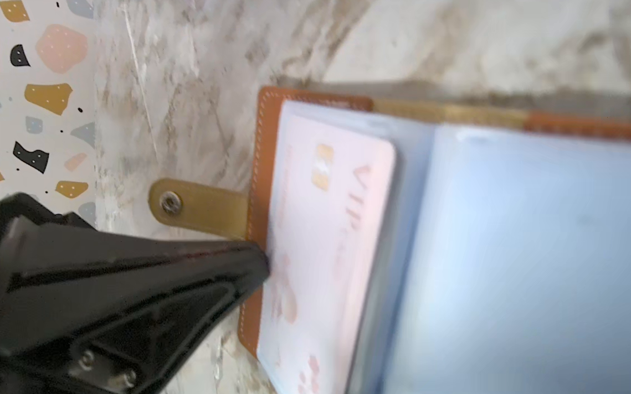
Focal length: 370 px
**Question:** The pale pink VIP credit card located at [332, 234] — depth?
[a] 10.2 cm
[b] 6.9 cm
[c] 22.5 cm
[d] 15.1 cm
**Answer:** a

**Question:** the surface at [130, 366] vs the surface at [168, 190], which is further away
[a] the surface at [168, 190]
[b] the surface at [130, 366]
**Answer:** a

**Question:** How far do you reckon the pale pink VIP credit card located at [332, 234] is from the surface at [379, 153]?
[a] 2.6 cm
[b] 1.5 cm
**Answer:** a

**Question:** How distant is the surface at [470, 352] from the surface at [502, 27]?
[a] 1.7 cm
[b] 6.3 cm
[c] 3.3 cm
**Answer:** b

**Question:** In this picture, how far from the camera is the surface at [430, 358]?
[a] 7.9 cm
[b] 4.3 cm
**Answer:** a

